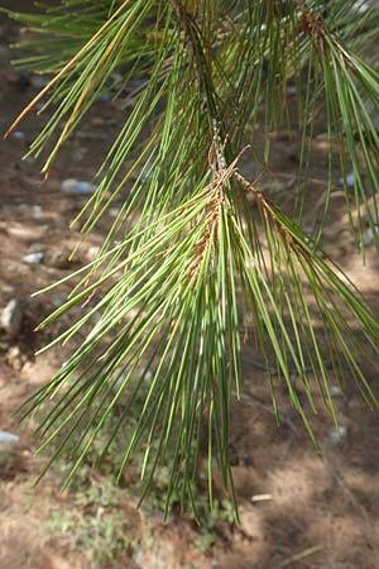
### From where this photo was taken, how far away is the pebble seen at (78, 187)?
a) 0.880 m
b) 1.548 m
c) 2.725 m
c

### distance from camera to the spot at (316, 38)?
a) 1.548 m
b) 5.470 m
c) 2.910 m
a

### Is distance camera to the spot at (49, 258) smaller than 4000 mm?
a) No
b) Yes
b

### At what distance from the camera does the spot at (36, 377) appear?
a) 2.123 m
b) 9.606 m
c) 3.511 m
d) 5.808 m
a

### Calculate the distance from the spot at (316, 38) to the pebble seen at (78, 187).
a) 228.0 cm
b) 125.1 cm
b

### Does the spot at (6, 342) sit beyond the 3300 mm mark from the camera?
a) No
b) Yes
a

